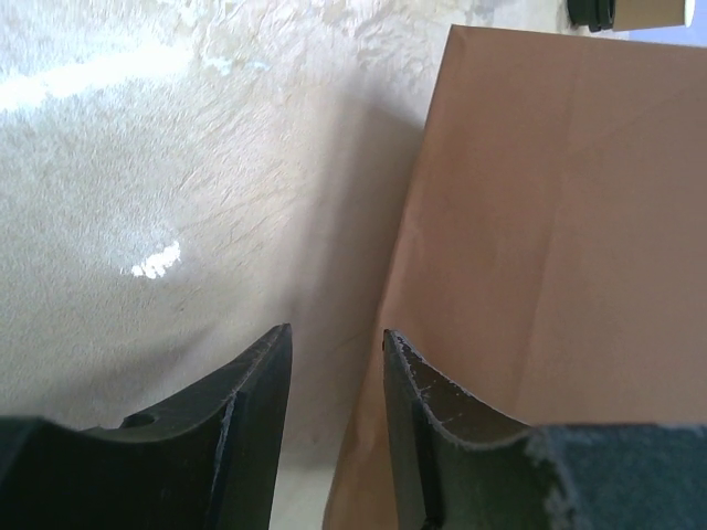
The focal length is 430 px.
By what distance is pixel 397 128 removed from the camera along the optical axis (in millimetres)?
241

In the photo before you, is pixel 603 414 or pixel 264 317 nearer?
pixel 603 414

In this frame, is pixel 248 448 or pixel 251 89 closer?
pixel 248 448

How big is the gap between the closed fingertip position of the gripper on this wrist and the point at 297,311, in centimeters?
5.4

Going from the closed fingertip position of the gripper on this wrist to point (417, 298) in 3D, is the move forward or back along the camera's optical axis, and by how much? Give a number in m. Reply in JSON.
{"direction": "forward", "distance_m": 0.023}

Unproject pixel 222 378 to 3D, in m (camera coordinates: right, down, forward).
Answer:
(-0.031, 0.025, 0.097)

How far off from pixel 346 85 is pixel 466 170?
0.076 metres

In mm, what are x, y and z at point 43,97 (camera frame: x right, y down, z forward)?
(-86, -46, 116)

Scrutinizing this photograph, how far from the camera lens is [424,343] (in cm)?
16.6

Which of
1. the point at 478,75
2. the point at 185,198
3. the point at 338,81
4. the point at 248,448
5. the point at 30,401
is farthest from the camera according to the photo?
the point at 338,81

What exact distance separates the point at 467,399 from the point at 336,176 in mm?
144

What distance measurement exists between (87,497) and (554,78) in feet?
0.635

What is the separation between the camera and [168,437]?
0.187ft

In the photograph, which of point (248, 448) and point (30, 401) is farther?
point (30, 401)

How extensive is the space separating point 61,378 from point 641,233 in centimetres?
19.6

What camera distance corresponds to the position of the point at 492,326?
0.158 metres

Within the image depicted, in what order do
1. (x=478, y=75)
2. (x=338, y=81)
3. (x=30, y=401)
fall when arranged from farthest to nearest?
1. (x=338, y=81)
2. (x=478, y=75)
3. (x=30, y=401)

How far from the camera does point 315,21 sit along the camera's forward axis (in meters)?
0.186

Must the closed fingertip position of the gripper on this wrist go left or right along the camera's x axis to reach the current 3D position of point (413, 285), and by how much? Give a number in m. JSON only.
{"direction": "right", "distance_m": 0.029}

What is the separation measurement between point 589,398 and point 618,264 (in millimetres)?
48

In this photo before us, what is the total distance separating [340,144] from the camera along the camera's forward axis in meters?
0.207

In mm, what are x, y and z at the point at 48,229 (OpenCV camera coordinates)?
(-88, -11, 120)

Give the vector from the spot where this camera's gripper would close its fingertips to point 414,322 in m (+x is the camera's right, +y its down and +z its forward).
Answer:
(0.029, -0.003, 0.021)

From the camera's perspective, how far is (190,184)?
0.151 m

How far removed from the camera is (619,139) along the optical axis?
161 mm

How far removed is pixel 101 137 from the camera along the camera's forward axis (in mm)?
127
